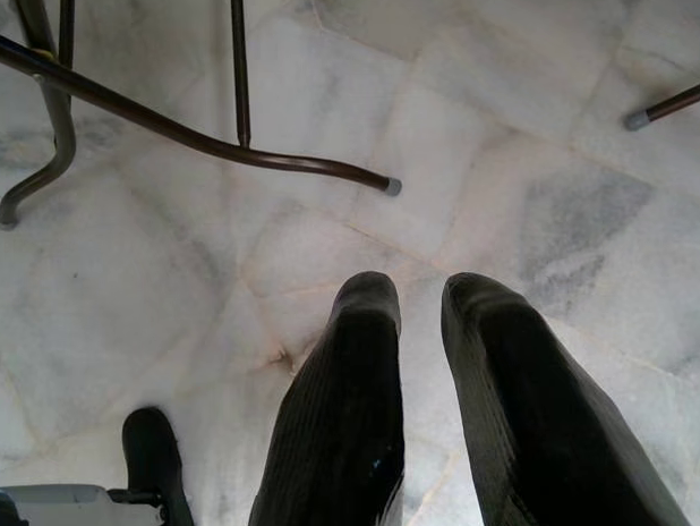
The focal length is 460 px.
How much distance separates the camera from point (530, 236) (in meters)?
0.693

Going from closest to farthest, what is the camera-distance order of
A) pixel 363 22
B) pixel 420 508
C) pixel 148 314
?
pixel 420 508
pixel 148 314
pixel 363 22

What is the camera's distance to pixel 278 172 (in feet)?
2.436

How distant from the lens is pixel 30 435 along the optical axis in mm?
687

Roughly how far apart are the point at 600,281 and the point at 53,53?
0.732 meters

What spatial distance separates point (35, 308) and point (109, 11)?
57.5 cm

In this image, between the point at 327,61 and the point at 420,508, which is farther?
the point at 327,61

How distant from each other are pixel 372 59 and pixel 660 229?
0.532 meters

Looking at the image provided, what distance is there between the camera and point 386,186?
69.2 cm

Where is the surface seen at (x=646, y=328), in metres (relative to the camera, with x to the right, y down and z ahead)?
(0.425, 0.093, 0.653)

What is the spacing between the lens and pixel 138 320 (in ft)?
2.325

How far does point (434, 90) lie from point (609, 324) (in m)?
0.458

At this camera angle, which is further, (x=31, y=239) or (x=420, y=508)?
(x=31, y=239)

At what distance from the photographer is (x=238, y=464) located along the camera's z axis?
0.653m

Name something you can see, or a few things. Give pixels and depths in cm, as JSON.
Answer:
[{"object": "floor", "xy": [520, 158], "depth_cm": 72.2}]

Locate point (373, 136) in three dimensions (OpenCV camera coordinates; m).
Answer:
(0.038, -0.207, 0.746)

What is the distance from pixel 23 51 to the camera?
39.9cm

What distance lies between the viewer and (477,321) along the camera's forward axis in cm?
7.5
